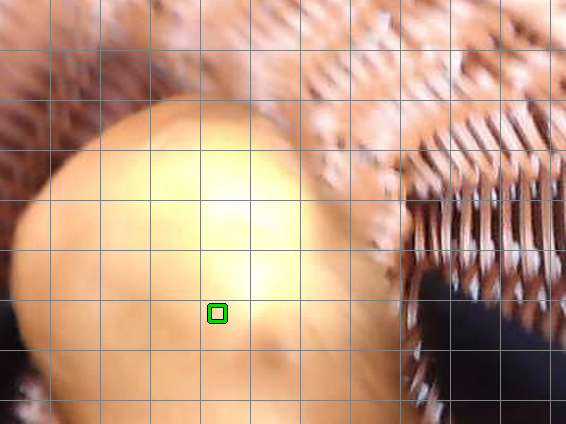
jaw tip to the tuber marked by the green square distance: 1.5 inches
